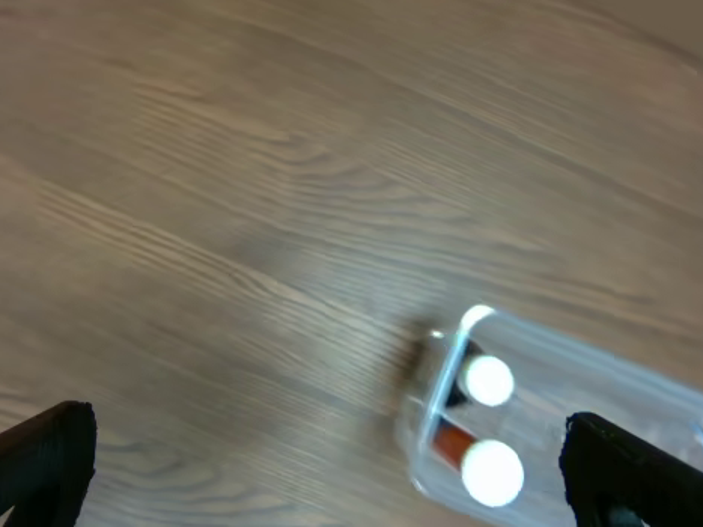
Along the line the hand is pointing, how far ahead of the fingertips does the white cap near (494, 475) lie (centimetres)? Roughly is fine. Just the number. 12
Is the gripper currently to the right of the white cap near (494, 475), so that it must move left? no
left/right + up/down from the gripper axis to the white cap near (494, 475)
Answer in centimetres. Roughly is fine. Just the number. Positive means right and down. (10, 16)
